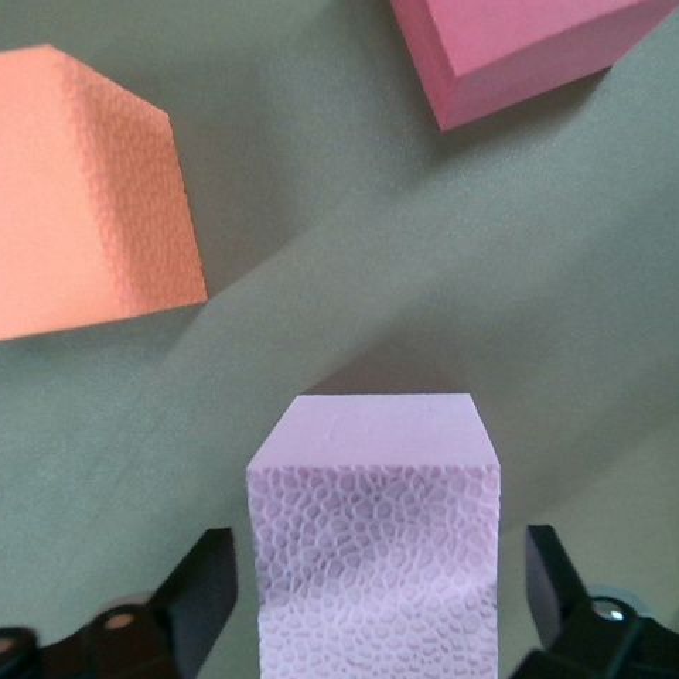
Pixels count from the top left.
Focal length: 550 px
Q1. how far away is the orange cube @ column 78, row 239 from the camera in this shot
Answer in centimeters. Round it.
A1. 12

Q2. distance gripper fingertips→the pink block @ column 374, row 488 (centimeters)? Round it.
A2. 4

Q3. Left or right of the gripper: the orange cube?
A3. left

Q4. In the gripper's own coordinates, how far up or down is the orange cube from its approach axis (centimeters)? Round it.
A4. up: 9

